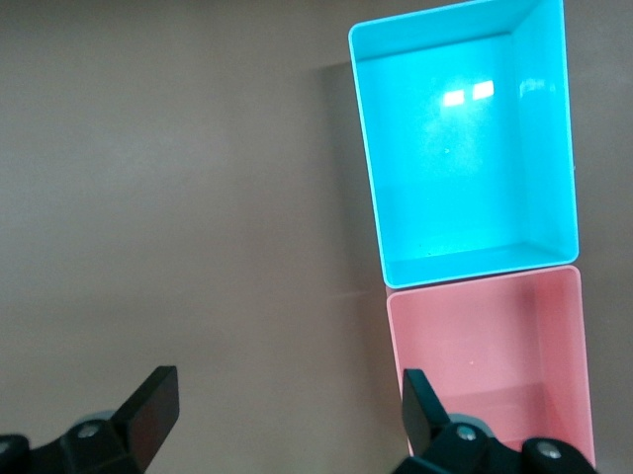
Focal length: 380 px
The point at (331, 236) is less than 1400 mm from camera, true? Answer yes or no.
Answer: Yes.
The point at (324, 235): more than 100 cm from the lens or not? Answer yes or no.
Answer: No.
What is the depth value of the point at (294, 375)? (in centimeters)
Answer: Approximately 61.2 cm.
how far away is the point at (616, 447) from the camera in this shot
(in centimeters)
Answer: Approximately 59.6 cm.
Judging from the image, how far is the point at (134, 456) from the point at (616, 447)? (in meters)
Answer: Approximately 0.758 m.
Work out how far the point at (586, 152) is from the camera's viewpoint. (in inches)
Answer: Approximately 21.0 in.
